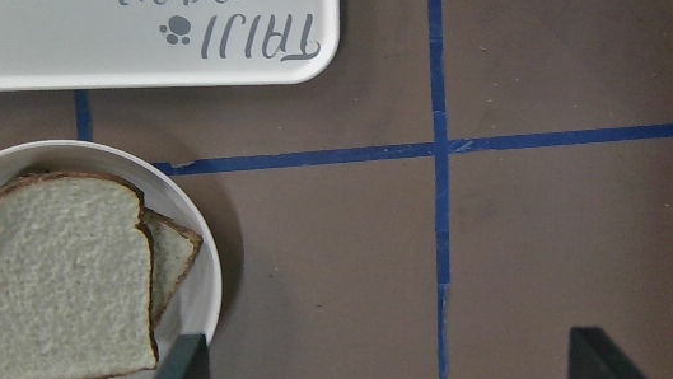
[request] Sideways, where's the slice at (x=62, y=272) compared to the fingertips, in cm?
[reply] left 18.5
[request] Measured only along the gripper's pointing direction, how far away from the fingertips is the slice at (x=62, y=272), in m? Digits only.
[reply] 0.201
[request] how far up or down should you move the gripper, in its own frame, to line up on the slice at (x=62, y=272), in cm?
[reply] down 5.4
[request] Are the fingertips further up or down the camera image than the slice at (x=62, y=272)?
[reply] down
